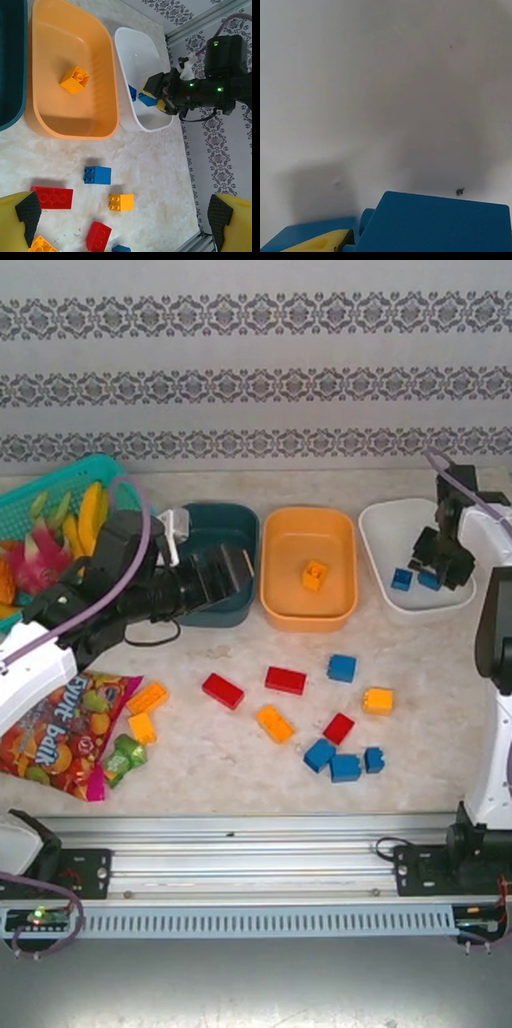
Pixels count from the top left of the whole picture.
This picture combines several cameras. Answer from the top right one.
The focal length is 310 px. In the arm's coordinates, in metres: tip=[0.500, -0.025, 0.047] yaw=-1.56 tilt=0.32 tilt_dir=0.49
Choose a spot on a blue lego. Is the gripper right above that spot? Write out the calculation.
Blue lego: at (431, 251)
Going straight down, the gripper lands at: (424, 249)
Offset right in the image ≈ 0.005 m
Offset up in the image ≈ 0.011 m
Image right, in the arm's axes = (cos(yaw), sin(yaw)) = (cos(-1.56), sin(-1.56)) = (0.011, -1.000)
Image up, in the arm's axes = (-sin(yaw), cos(yaw)) = (1.000, 0.011)
Move = offset right × image right + offset up × image up = 0.005 × (0.011, -1.000) + 0.011 × (1.000, 0.011) = (0.011, -0.005) m
Goal = tip + move = (0.500, -0.025) + (0.011, -0.005) = (0.511, -0.030) m
Length of the move = √(0.011² + (-0.005)²) = 0.012 m
Lined up (within 0.02 m)? 0.012 < 0.02, so yes
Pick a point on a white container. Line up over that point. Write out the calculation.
White container: at (407, 60)
Going straight down, the gripper lands at: (424, 249)
Offset right in the image ≈ -0.010 m
Offset up in the image ≈ 0.058 m
Image right, in the arm's axes = (cos(yaw), sin(yaw)) = (cos(-1.56), sin(-1.56)) = (0.011, -1.000)
Image up, in the arm's axes = (-sin(yaw), cos(yaw)) = (1.000, 0.011)
Move = offset right × image right + offset up × image up = -0.010 × (0.011, -1.000) + 0.058 × (1.000, 0.011) = (0.058, 0.011) m
Goal = tip + move = (0.500, -0.025) + (0.058, 0.011) = (0.558, -0.014) m
Length of the move = √(0.058² + 0.011²) = 0.059 m
Lined up already (within 0.02 m)? 0.059 ≥ 0.02, so no
